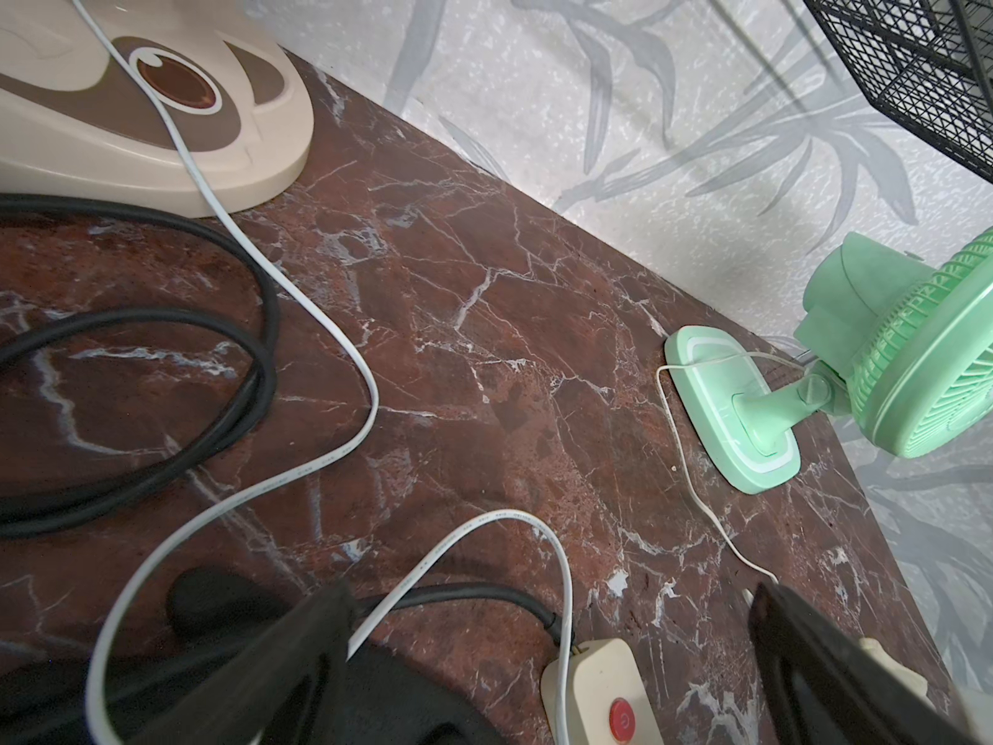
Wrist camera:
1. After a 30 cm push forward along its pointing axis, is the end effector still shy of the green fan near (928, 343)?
no
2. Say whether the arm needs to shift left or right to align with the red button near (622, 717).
right
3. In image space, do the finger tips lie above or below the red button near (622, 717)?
above
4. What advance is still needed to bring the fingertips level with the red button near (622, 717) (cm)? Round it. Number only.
5
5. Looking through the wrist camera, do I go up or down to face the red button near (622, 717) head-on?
down
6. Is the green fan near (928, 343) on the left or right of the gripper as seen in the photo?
right
